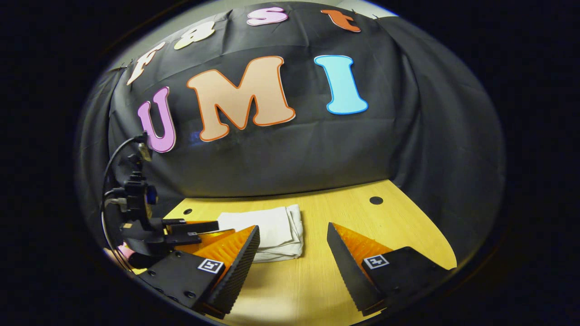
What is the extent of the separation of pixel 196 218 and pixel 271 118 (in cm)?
61.2

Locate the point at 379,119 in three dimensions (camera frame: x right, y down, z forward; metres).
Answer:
(0.350, -0.212, 0.467)

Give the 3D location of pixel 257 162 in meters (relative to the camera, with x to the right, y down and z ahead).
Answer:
(-0.134, -0.020, 0.565)

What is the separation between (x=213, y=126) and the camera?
46.8cm

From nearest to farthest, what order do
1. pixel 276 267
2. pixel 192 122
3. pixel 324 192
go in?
pixel 276 267
pixel 192 122
pixel 324 192

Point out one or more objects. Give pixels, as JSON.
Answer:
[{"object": "trousers", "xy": [265, 231]}]

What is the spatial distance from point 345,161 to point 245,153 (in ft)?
1.30

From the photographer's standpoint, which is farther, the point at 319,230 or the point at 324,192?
the point at 324,192

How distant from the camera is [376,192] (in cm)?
53.2

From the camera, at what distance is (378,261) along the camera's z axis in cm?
6.1

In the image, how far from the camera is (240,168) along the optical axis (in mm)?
576

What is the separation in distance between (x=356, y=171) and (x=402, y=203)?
25.5 cm

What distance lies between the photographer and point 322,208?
0.52 meters

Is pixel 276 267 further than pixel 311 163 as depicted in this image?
No

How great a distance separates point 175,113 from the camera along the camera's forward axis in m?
0.41

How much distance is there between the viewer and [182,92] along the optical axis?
0.37m

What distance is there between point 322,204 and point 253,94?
53.6 cm

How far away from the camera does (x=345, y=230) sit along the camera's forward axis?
12.7 cm
